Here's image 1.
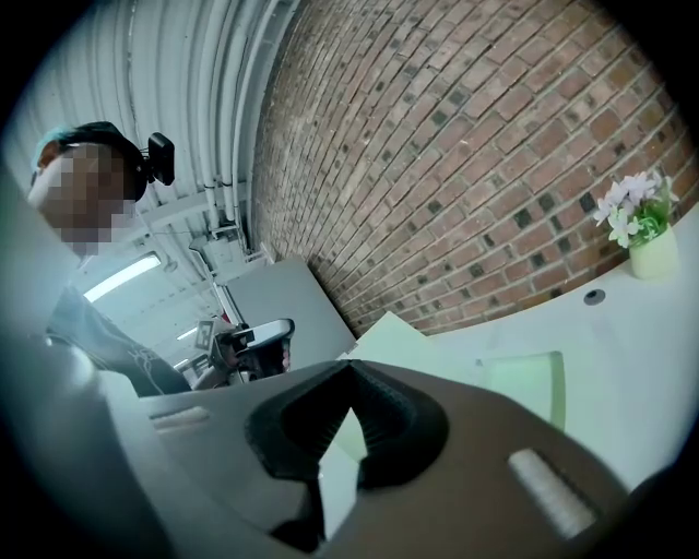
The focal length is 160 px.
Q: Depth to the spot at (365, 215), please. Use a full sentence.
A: Relative to the camera, the spot at (365, 215) sits at a depth of 65.6 centimeters.
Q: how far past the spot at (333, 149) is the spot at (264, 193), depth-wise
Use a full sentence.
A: Seen from the camera, the spot at (264, 193) lies further off than the spot at (333, 149) by about 65.6 centimeters.
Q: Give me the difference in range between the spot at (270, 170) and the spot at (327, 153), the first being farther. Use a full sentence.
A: Behind the spot at (327, 153), at a greater camera distance, sits the spot at (270, 170), by 40.7 centimeters.
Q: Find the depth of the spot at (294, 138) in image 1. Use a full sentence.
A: The spot at (294, 138) in image 1 sits 73.4 centimeters from the camera.
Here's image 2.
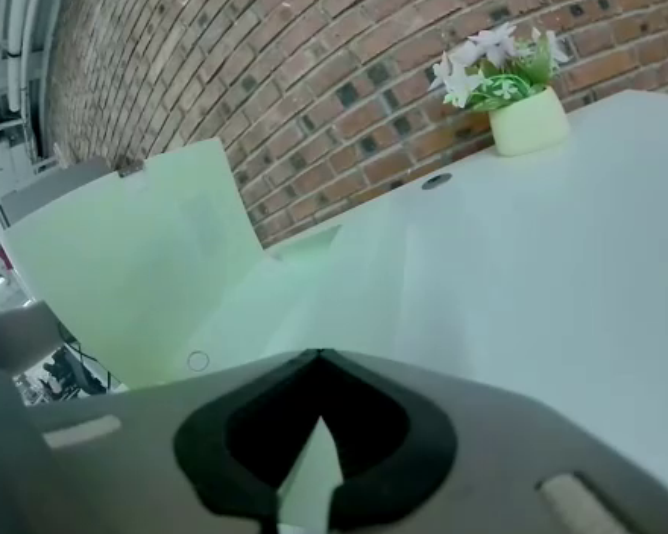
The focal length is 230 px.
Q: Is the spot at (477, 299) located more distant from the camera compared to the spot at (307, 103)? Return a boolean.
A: False
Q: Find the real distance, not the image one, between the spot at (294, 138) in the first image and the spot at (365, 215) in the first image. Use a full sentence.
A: The 3D distance between the spot at (294, 138) in the first image and the spot at (365, 215) in the first image comes to 64.9 centimeters.
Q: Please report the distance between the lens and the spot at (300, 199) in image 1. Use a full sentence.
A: In camera coordinates, the spot at (300, 199) in image 1 has a depth of 92.5 centimeters.
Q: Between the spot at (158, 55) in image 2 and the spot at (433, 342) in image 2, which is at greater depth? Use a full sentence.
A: Out of the spot at (158, 55) in image 2 and the spot at (433, 342) in image 2, the one further from the camera is the spot at (158, 55) in image 2.
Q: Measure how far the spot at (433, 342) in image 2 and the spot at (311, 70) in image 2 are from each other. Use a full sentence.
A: Measured point to point, the spot at (433, 342) in image 2 and the spot at (311, 70) in image 2 are 54.0 centimeters apart.
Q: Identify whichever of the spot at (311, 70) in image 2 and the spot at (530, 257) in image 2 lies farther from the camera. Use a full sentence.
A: Measured from the camera, the farther of the spot at (311, 70) in image 2 and the spot at (530, 257) in image 2 is the spot at (311, 70) in image 2.
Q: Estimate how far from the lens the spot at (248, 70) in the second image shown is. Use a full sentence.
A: The spot at (248, 70) in the second image shown sits 41.0 centimeters from the camera.
